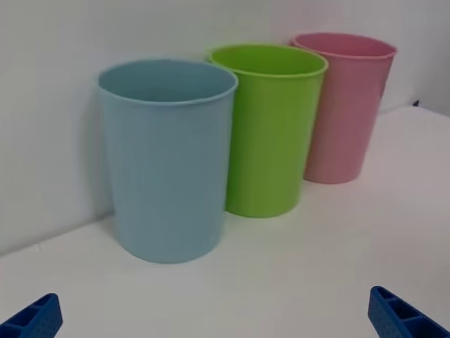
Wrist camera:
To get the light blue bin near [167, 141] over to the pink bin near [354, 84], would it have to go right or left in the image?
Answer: Right
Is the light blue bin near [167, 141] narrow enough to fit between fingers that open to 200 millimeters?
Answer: Yes
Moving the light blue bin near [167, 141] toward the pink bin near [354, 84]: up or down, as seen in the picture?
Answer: Up
